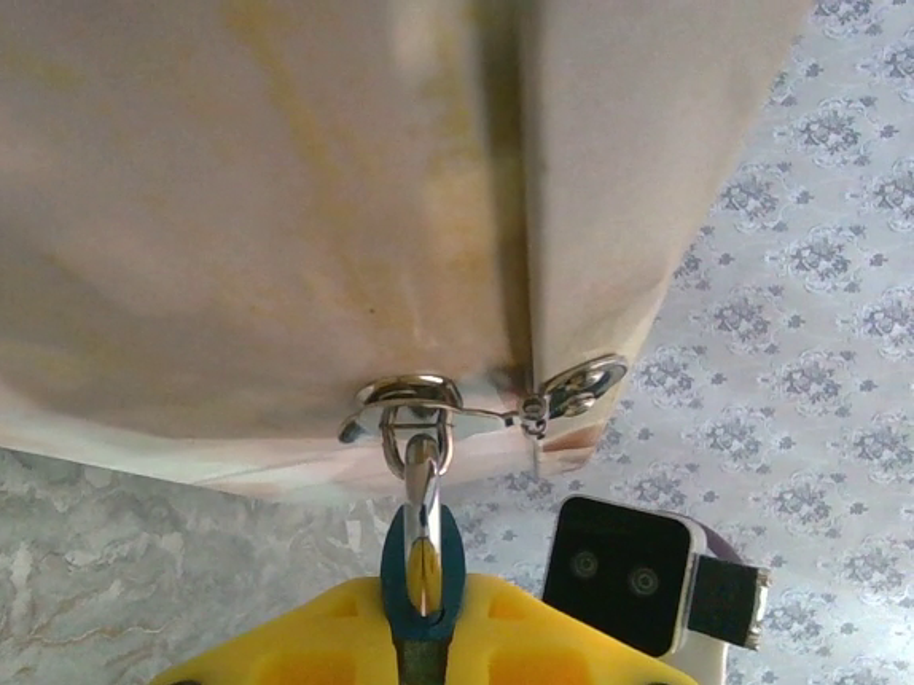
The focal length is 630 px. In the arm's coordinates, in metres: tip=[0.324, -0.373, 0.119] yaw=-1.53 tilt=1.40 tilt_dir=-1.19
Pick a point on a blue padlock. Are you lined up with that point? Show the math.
Blue padlock: pixel (400, 596)
Where the gripper would land, going straight down: left of the picture
Error right in the picture ≈ -0.012 m, after correcting for the viewing angle (in raw pixels, the point is right of the landing spot)
Error up in the picture ≈ 0.008 m
Picture right, in the arm's axes = (cos(yaw), sin(yaw)) = (cos(-1.53), sin(-1.53)) = (0.041, -0.999)
Picture up, in the arm's axes = (-sin(yaw), cos(yaw)) = (0.999, 0.041)
Move = error right · picture right + error up · picture up = -0.012 · (0.041, -0.999) + 0.008 · (0.999, 0.041) = (0.008, 0.012) m
Target = tip + move = (0.324, -0.373) + (0.008, 0.012) = (0.332, -0.361) m
Distance to move = √(0.008² + 0.012²) = 0.014 m
Lined up (within 0.02 m)? 0.014 < 0.02, so yes
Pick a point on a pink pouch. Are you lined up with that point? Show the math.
Pink pouch: pixel (214, 207)
Where the gripper would land, going straight down: left of the picture
Error right in the picture ≈ -0.041 m, after correcting for the viewing angle (in raw pixels, the point is right of the landing spot)
Error up in the picture ≈ 0.054 m
Picture right, in the arm's axes = (cos(yaw), sin(yaw)) = (cos(-1.53), sin(-1.53)) = (0.041, -0.999)
Picture up, in the arm's axes = (-sin(yaw), cos(yaw)) = (0.999, 0.041)
Move = error right · picture right + error up · picture up = -0.041 · (0.041, -0.999) + 0.054 · (0.999, 0.041) = (0.052, 0.043) m
Target = tip + move = (0.324, -0.373) + (0.052, 0.043) = (0.376, -0.330) m
Distance to move = √(0.052² + 0.043²) = 0.067 m
Lined up (within 0.02 m)? 0.067 ≥ 0.02, so no
